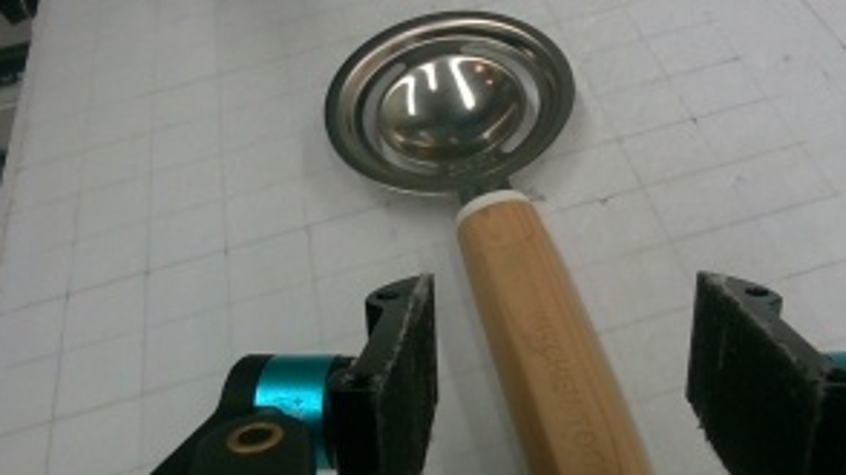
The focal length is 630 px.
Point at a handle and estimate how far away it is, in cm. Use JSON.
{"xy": [553, 375], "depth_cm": 13.0}
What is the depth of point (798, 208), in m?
0.166
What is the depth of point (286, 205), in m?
0.186
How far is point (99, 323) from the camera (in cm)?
17.3
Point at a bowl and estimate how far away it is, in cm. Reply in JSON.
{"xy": [450, 105], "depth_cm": 18.6}
